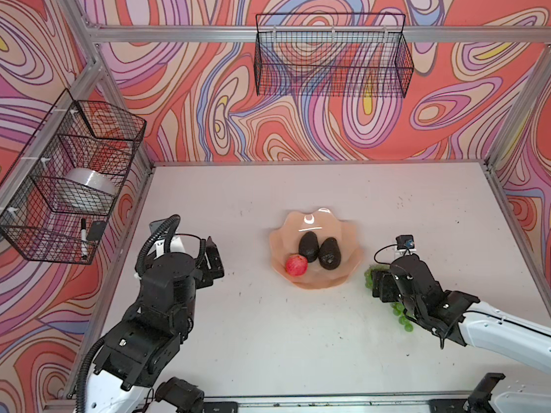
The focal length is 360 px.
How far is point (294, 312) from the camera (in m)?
0.90
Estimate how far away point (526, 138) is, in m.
1.11
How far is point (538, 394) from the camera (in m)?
0.56
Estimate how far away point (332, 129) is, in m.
1.19
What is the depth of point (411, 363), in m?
0.84
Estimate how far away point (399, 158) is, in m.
1.28
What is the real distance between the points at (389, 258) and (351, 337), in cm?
24.8
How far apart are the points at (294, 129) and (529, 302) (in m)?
0.83
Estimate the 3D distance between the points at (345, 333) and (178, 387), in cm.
38.7
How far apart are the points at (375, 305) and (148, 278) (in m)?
0.61
